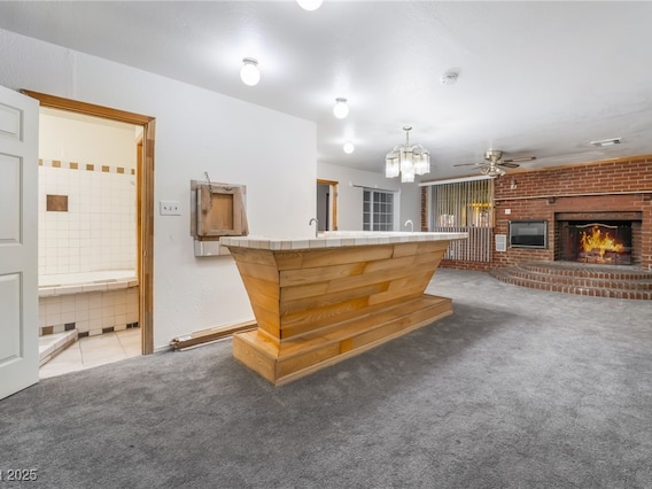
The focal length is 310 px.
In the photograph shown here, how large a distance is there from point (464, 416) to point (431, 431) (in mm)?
249

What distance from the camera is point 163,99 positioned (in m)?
2.70

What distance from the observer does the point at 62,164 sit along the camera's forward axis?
352cm

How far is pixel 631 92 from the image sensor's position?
2734 millimetres

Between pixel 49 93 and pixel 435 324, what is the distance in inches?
146

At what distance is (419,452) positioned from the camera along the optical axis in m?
1.39

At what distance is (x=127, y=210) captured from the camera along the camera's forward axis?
3807 millimetres

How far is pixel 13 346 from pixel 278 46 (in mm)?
2570

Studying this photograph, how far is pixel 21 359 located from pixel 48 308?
1.14 m

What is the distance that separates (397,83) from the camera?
2702 millimetres

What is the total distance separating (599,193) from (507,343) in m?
4.90

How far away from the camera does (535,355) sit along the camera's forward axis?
7.96 ft

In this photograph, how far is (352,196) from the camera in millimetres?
6652

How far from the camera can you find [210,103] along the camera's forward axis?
2947 mm

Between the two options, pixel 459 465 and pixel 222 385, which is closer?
pixel 459 465

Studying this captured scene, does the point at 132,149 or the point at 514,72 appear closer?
the point at 514,72

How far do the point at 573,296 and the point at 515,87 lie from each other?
11.4 feet

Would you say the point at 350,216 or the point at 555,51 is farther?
the point at 350,216

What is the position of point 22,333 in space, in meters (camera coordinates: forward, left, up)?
(2.07, 1.91, -0.56)

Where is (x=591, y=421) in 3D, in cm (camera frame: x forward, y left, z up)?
(157, -139, -92)

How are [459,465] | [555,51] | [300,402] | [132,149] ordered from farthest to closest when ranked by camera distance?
[132,149] → [555,51] → [300,402] → [459,465]

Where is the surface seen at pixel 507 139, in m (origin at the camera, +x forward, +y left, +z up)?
(4.33, -2.58, 1.48)

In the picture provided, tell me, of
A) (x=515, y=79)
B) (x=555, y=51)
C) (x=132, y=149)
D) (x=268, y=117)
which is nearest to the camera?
(x=555, y=51)
